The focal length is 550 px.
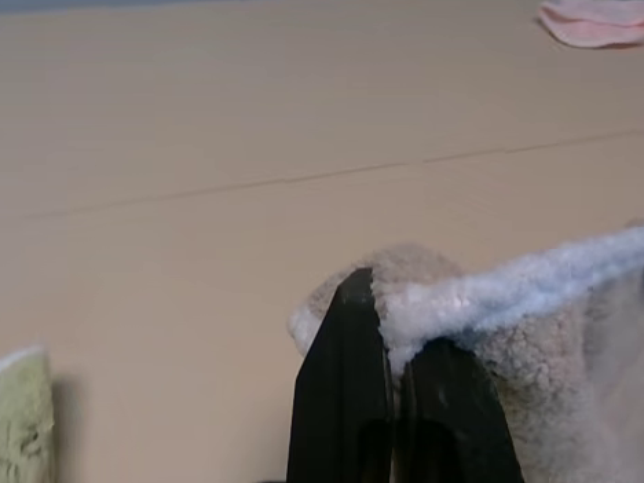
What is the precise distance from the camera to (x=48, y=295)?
336mm

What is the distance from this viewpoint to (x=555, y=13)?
81.6 centimetres

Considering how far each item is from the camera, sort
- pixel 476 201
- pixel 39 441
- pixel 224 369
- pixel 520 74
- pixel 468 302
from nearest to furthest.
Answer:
pixel 468 302 → pixel 39 441 → pixel 224 369 → pixel 476 201 → pixel 520 74

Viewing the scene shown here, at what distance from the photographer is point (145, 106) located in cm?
55.1

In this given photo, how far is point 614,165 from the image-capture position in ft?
1.633

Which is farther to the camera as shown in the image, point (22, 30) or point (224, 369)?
point (22, 30)

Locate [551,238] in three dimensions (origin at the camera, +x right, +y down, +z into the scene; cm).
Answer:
(17.3, -0.2, 40.4)

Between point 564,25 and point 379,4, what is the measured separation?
29.5cm

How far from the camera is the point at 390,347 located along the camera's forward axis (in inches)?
3.64

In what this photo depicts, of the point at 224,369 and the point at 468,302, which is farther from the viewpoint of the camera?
the point at 224,369

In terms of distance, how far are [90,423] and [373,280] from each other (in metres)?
0.219

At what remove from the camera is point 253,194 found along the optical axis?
43.2cm

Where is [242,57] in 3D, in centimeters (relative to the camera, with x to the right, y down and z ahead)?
(-9.9, -23.1, 67.1)

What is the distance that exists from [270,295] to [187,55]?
0.438 metres

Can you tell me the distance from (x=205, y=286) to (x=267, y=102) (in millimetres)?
285

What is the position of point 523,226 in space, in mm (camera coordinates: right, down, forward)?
(156, -11, 415)

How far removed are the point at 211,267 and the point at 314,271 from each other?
6.9cm

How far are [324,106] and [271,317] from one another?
0.305 metres

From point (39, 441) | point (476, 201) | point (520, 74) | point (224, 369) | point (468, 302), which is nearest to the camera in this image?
point (468, 302)

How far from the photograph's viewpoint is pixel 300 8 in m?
0.848

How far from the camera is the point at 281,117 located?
54.2cm

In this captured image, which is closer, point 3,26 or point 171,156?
point 171,156

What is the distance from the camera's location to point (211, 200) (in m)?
0.425
